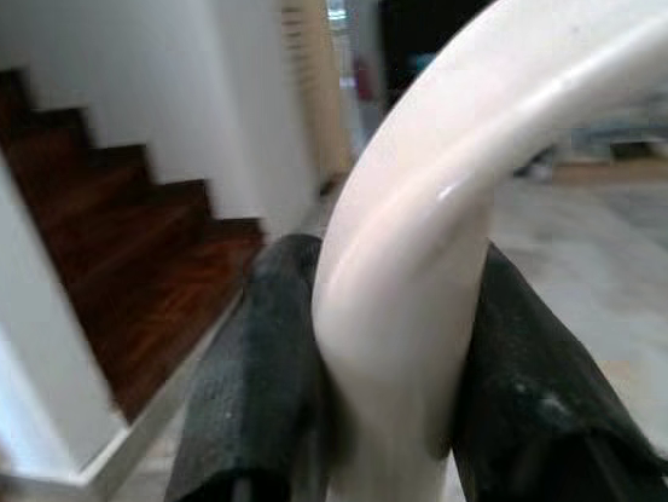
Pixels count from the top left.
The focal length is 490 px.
Check if the surface at (21,226) is closer to camera than the surface at (408,475). Answer yes or no.
no
Camera-to-surface at (343,453) range in centimetres? Just the number.
6.9
How far off is the surface at (6,217) from the surface at (350,466) in centimetres? Just the number.
101.9
Give the depth of the surface at (0,261) relative to the camera. Report lengths in centimetres. Just the number.
87.1
The surface at (654,34) vs the surface at (6,217), which is nearer the lens?
surface at (654,34)
If I'm looking through this camera, how far away is the surface at (350,466) in centimetres? Just the number.
7.1
what's the real distance the surface at (21,226) to the surface at (408,475)
Report lengths in centimetres. Just the number.
103.1
So how far is the surface at (343,453) from the surface at (0,261) in centimetres? Just the number.
100.8
